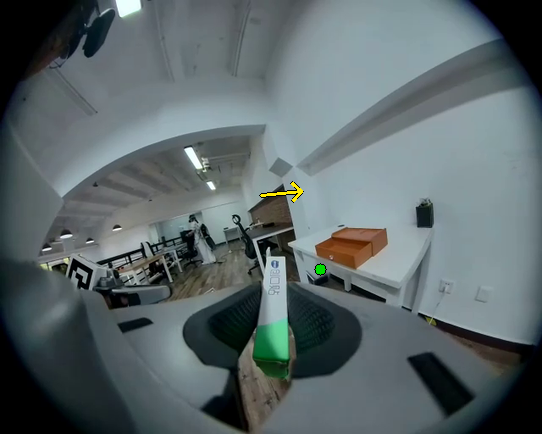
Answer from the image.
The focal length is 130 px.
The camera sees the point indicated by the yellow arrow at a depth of 112.4 cm.
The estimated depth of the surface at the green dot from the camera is 125.9 cm.
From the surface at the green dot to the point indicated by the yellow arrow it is 82.3 cm.
